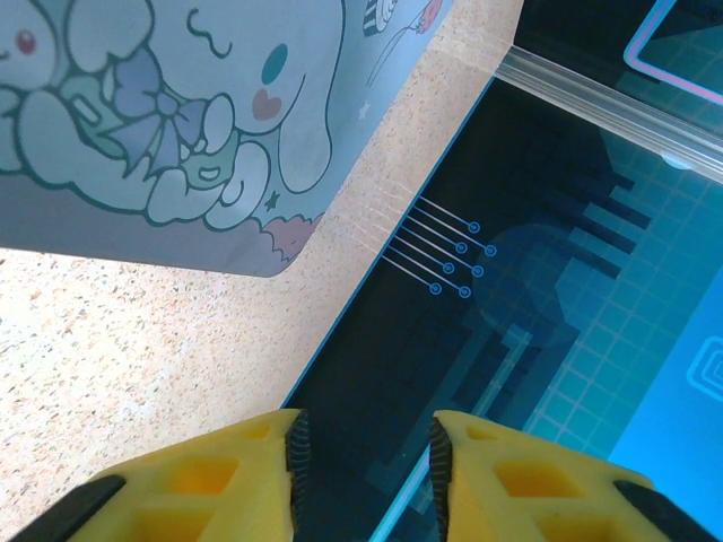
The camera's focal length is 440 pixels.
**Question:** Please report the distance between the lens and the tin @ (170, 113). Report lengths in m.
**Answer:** 0.068

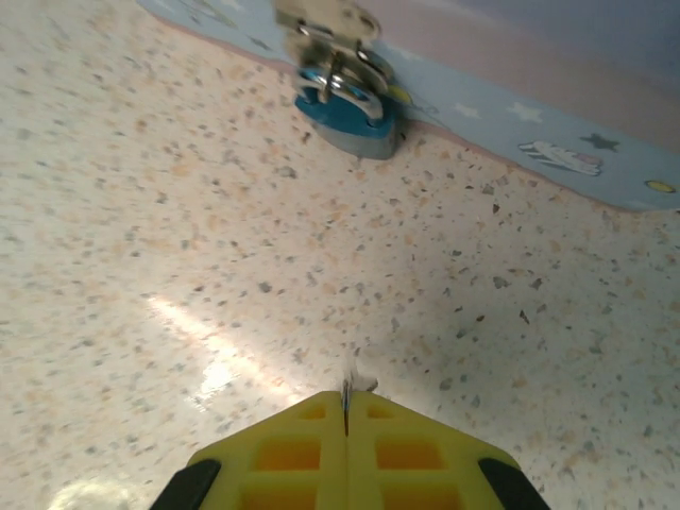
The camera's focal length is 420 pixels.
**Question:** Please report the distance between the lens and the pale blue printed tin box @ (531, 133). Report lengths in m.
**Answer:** 0.080

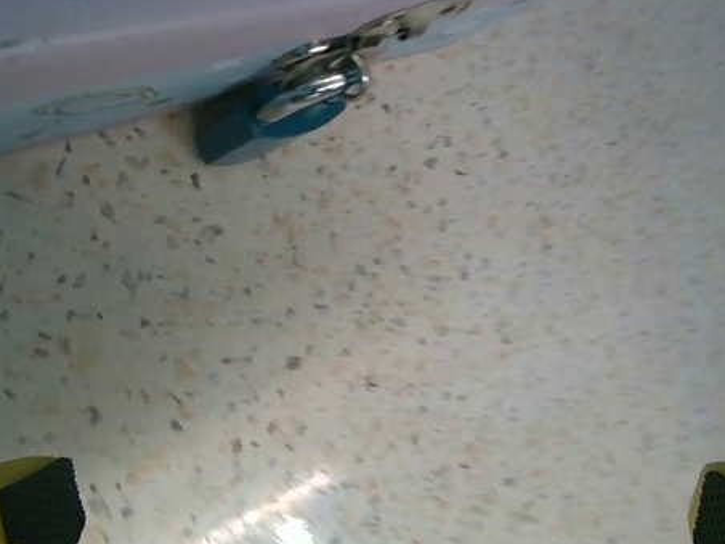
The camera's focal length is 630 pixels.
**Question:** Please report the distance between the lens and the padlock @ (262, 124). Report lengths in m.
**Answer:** 0.119

